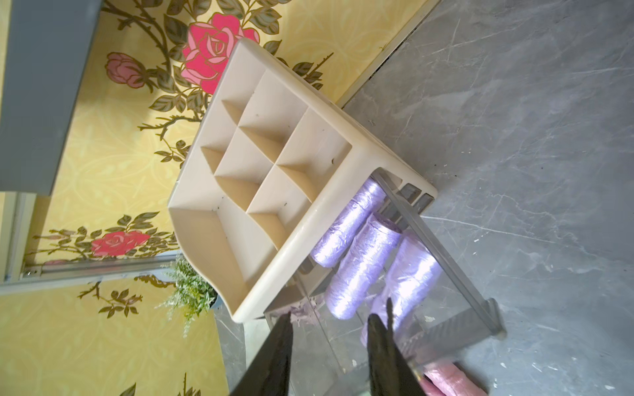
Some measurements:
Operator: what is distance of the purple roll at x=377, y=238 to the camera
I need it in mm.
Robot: 201
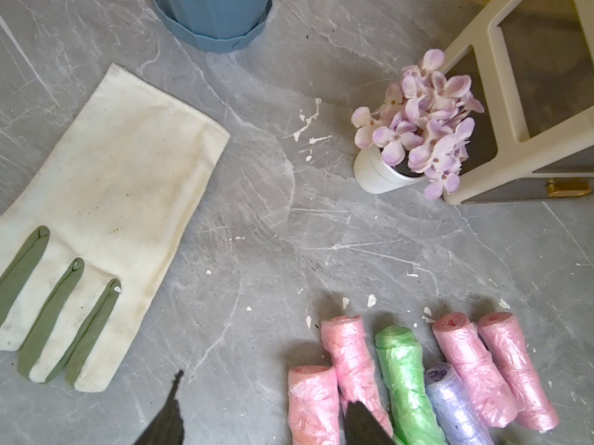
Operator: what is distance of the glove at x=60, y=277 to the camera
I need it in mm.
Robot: 240
